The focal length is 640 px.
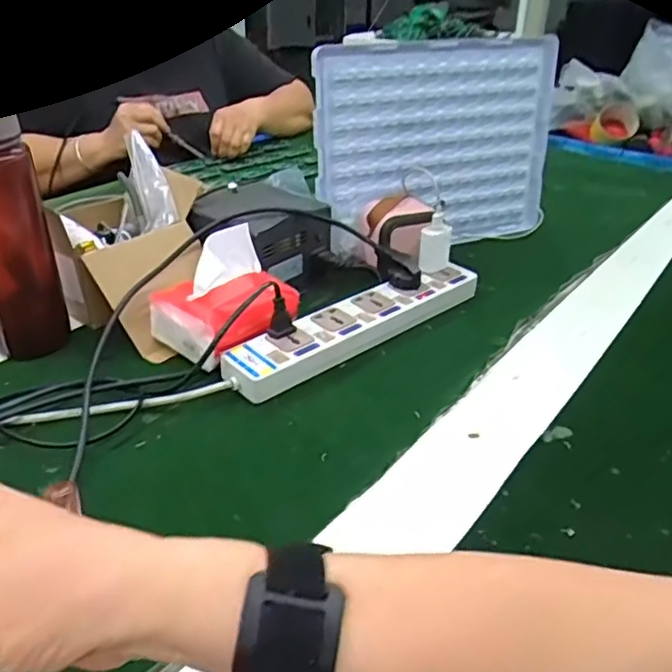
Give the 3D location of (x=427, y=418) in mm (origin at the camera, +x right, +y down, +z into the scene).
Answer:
(80, 72, 554)

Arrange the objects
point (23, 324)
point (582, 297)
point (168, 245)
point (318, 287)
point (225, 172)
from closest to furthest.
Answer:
point (23, 324) < point (168, 245) < point (318, 287) < point (582, 297) < point (225, 172)

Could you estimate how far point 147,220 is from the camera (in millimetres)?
734

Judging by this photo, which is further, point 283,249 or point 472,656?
point 283,249

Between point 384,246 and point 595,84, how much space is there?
2.477 feet

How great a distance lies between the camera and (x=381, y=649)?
226 mm

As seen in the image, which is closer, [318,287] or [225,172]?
[318,287]

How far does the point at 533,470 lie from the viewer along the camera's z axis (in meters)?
0.51

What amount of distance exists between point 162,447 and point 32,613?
1.023 ft

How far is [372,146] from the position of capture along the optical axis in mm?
768

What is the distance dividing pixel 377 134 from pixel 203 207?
23.1 centimetres

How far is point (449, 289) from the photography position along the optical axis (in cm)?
70.0

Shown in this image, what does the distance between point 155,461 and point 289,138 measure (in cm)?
88.3

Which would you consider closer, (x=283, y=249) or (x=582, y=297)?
(x=283, y=249)

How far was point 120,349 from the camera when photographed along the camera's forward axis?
24.23 inches

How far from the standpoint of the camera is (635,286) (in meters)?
0.78

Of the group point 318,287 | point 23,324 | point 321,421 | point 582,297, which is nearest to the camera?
point 321,421

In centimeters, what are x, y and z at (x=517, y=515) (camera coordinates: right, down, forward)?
(13.1, 13.0, 46.1)

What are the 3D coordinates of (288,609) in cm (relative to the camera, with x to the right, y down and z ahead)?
(-1.6, 9.5, 22.1)

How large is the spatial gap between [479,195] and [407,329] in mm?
290

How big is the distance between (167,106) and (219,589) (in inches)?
46.18

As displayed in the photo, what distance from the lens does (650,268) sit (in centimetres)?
79.1

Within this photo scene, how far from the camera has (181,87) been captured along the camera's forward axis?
1253mm
